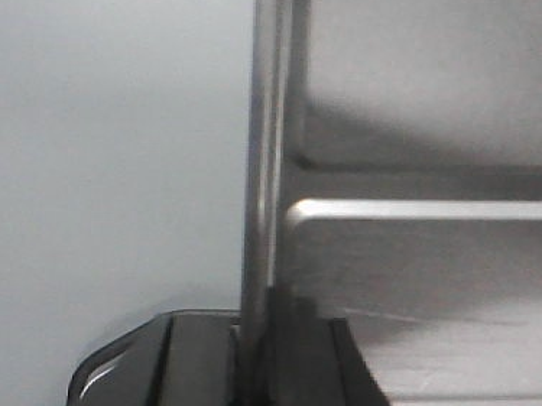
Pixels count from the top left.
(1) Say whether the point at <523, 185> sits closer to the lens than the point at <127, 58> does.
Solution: Yes
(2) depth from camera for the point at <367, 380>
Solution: Approximately 9.5 cm
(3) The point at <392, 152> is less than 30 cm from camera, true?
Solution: Yes
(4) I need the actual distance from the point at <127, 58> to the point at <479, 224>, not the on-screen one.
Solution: Approximately 85.7 cm
